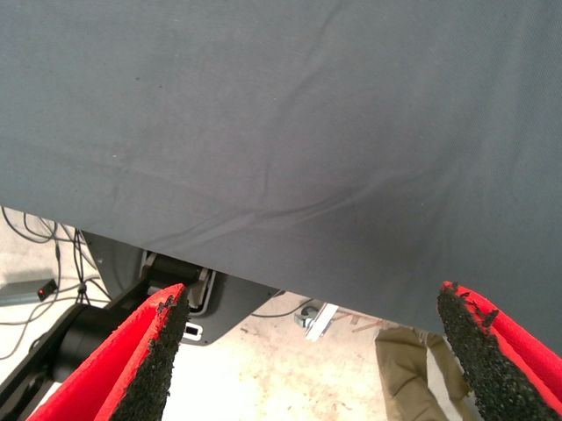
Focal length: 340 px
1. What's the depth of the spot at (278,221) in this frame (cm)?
roughly 28.1cm
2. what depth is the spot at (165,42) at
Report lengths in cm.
roughly 23.5cm
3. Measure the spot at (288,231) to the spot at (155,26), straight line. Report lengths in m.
roughly 0.181m
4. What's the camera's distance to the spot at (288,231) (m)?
roughly 0.284m
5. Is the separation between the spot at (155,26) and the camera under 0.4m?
yes
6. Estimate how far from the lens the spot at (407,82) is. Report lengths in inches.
roughly 9.6in
